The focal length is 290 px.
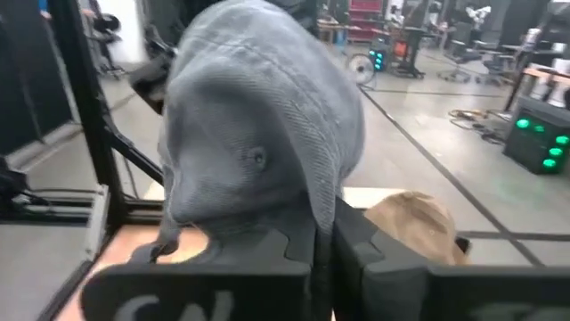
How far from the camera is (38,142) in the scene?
10.192ft

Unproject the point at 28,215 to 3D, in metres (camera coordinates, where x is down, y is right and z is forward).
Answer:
(0.132, -0.608, 0.684)

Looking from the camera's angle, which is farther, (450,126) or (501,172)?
(450,126)

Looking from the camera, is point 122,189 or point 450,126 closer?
point 122,189

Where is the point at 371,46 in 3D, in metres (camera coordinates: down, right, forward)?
(-1.996, 1.552, 5.101)

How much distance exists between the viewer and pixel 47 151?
9.861ft

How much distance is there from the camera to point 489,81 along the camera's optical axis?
469.8 centimetres

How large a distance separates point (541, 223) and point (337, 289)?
280.8cm

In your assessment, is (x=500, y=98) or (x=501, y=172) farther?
(x=500, y=98)

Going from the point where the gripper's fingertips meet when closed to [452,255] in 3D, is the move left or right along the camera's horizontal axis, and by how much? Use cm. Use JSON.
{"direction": "right", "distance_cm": 31.1}

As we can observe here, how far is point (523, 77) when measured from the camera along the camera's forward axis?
3.455 m

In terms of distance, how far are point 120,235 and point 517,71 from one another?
178.84 inches

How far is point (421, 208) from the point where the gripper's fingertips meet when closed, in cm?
48.9

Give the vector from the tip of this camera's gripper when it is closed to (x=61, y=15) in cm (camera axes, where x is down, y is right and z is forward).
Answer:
(-25.7, -38.0, 36.5)

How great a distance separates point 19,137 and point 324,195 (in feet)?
12.644

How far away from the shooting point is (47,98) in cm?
314.6

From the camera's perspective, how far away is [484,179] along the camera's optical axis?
2.657 m

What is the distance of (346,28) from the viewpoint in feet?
16.266

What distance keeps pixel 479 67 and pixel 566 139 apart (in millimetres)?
2713

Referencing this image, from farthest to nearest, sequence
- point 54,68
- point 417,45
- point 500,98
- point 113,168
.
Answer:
1. point 417,45
2. point 500,98
3. point 54,68
4. point 113,168

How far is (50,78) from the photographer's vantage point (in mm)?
3135

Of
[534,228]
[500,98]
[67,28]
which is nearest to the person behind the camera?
[67,28]

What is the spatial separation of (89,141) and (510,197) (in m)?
2.962

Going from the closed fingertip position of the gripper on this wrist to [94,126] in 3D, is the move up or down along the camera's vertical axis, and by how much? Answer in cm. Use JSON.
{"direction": "up", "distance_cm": 8.5}

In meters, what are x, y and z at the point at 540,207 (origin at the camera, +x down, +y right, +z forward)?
(0.380, 2.051, 2.294)

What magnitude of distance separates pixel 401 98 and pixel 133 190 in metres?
4.986

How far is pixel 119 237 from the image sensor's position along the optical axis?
0.655 meters
